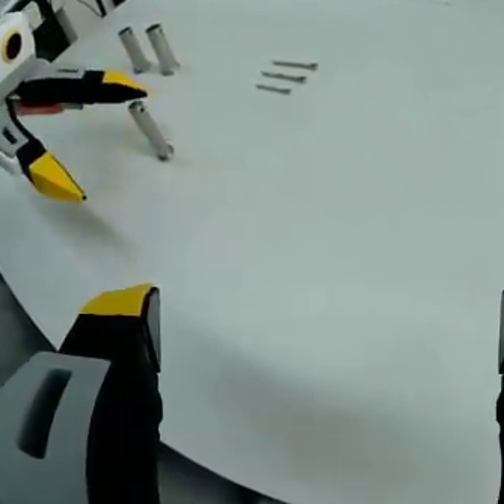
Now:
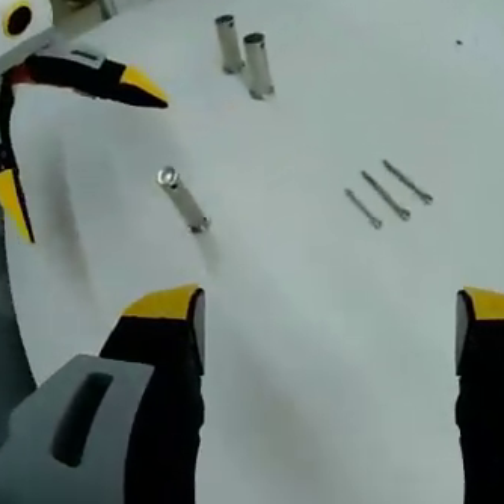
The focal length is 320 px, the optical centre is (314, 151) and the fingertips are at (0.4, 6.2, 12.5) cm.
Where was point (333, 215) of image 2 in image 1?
[253, 104]
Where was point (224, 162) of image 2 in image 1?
[165, 115]
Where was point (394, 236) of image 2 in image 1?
[301, 97]
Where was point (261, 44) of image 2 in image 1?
[159, 30]
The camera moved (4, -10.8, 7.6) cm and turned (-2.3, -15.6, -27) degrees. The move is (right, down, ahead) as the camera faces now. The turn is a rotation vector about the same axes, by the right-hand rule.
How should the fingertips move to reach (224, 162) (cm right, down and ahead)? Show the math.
Same point in image 1: (165, 115)
Lens distortion: too large to triangulate
Depth by eye ≈ 26.0 cm
Right of the camera ≈ -7.6 cm
Down from the camera ≈ 0.9 cm
From the fingertips = (right, down, depth) − fingertips = (-7.6, 0.9, 26.0) − (0.4, 6.2, 12.5) = (-8.0, -5.3, 13.5) cm
Between the fingers? no
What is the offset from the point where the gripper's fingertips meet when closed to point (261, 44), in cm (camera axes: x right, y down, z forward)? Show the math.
Same point in image 1: (159, 30)
Lens distortion: too large to triangulate
Depth by eye ≈ 26.6 cm
Right of the camera ≈ -4.6 cm
Down from the camera ≈ -9.3 cm
From the fingertips = (right, down, depth) − fingertips = (-4.6, -9.3, 26.6) − (0.4, 6.2, 12.5) = (-5.0, -15.5, 14.1) cm
Between the fingers? no
